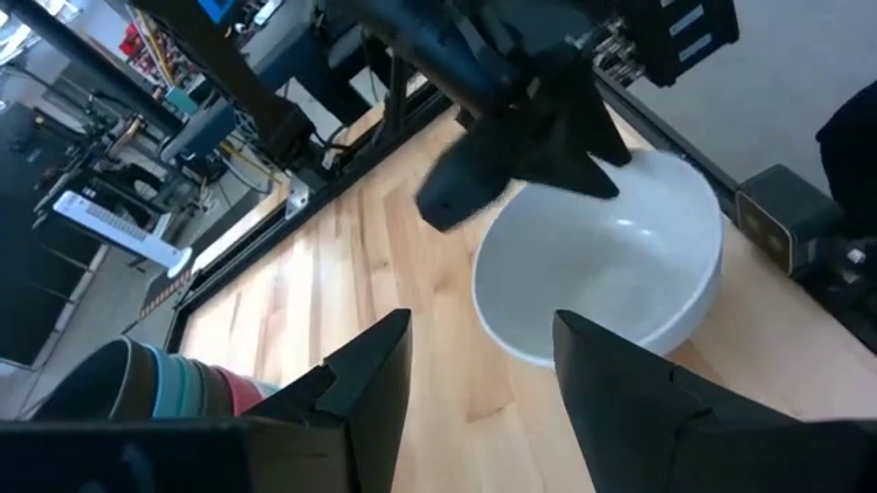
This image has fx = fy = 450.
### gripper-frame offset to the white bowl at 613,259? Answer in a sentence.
Go 104 mm to the right, 52 mm down and 182 mm forward.

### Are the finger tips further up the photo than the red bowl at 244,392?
Yes.

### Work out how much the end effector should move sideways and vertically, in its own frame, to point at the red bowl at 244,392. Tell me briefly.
Move 147 mm to the left and 140 mm down.

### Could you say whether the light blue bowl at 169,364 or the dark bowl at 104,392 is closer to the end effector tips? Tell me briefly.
The light blue bowl is the nearer one.

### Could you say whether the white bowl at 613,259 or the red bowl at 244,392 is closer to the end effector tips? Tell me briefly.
The white bowl is the nearer one.

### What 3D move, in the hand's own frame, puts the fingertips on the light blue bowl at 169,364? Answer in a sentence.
You'd move 179 mm to the left, 103 mm down and 133 mm forward.

